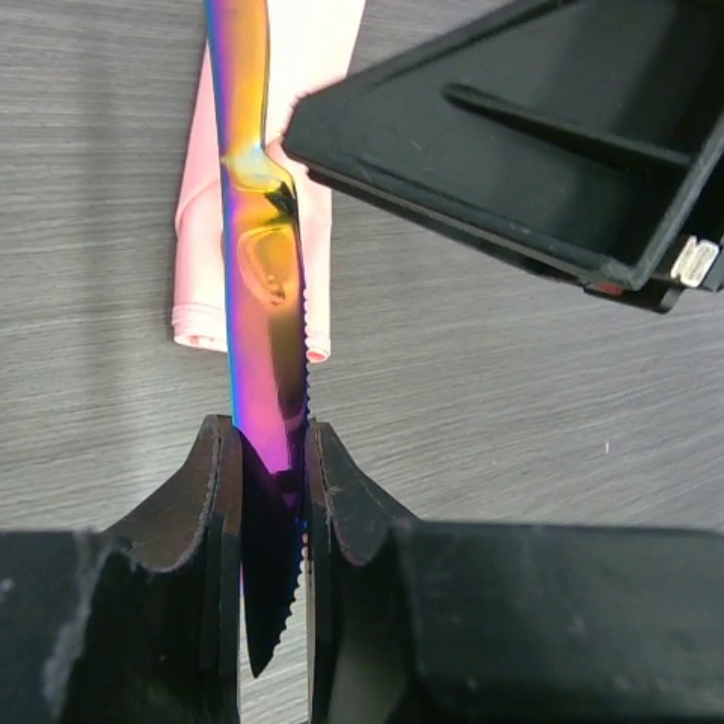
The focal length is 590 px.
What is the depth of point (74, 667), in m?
0.033
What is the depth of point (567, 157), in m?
0.122
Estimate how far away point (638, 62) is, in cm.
11.7
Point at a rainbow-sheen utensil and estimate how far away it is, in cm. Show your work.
Location: (261, 222)
Edges: (228, 338), (304, 333)
Apparent size = √((304 - 228)² + (338 - 333)²) = 76 px
True size ≈ 1.7 cm
Depth = focal length × true size / apparent size = 590 × 1.7 / 76 = 13.2 cm
